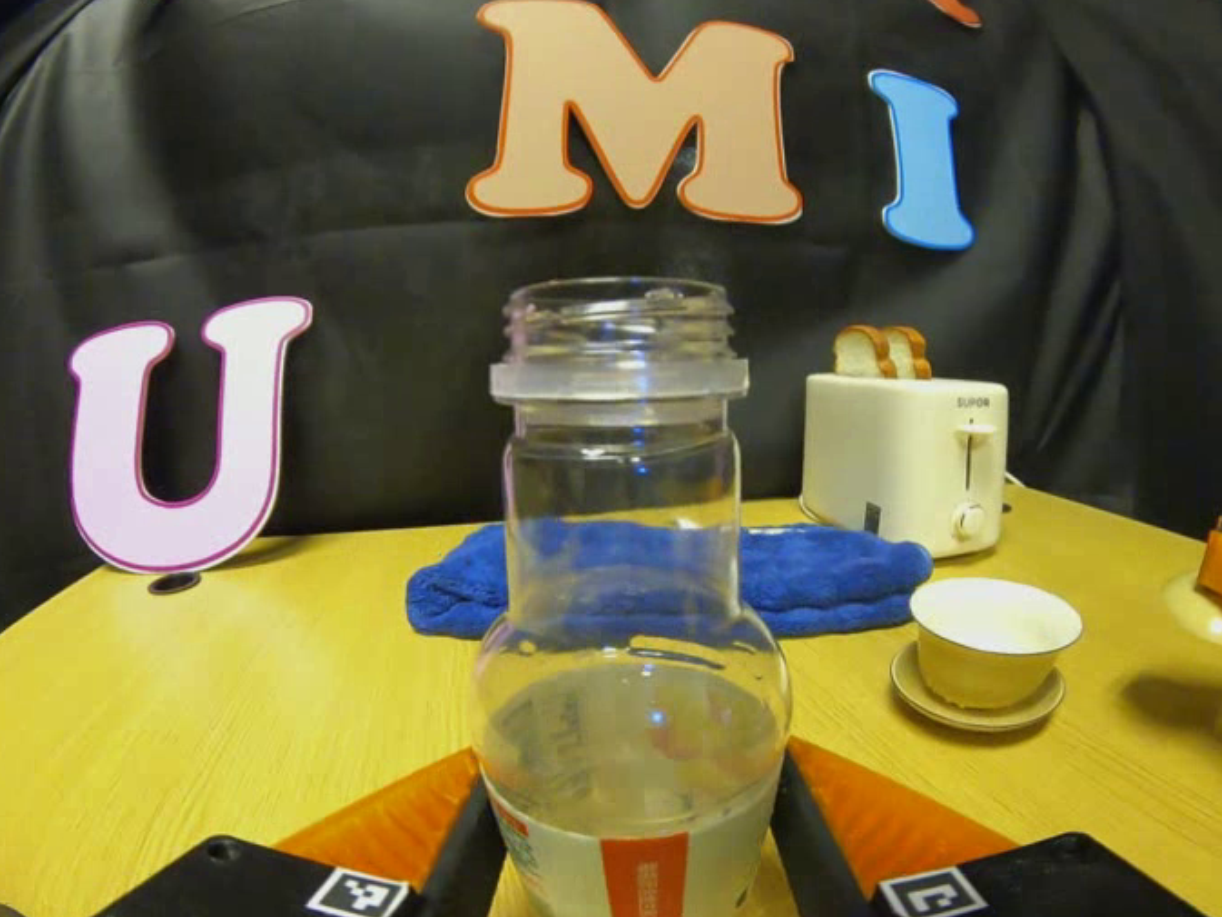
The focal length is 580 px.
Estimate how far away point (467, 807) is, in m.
0.101
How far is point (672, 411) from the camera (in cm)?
8.1
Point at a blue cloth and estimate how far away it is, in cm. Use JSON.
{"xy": [827, 576], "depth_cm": 33.4}
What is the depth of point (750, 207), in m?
0.521
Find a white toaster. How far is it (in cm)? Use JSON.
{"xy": [906, 434], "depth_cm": 39.8}
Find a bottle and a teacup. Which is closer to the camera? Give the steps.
Bottle: at (632, 676), depth ≈ 8.5 cm
Teacup: at (995, 625), depth ≈ 23.4 cm
Depths: 8.5 < 23.4
Closer: bottle
